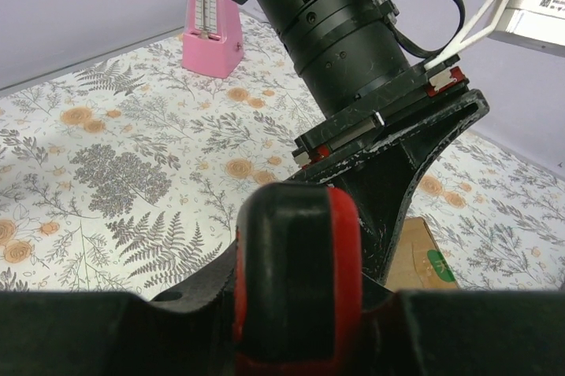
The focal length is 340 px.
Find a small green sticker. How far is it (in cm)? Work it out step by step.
Location: (436, 261)
Edges: (432, 250), (449, 281)
Span in the image = sqrt((449 - 432)^2 + (281 - 250)^2) = 35 px
Physical span: about 2.2 cm
Distance from the camera = focal length * physical span / span in the image = 340 * 2.2 / 35 = 21.4 cm
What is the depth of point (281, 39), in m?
0.201
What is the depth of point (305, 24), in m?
0.182
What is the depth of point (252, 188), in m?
0.478
